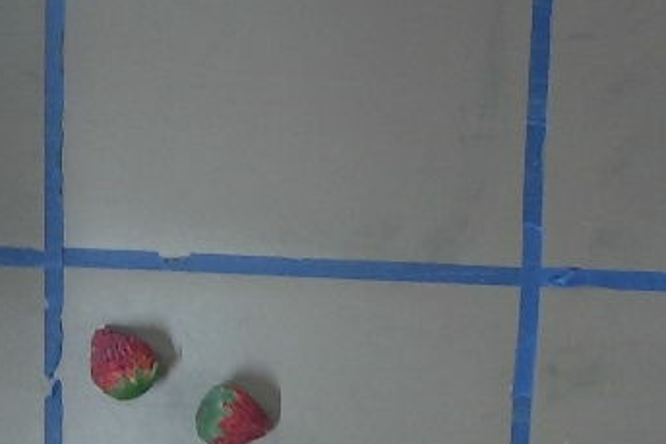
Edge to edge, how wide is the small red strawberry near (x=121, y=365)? ~3.3 cm
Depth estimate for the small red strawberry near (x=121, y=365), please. ~44.1 cm
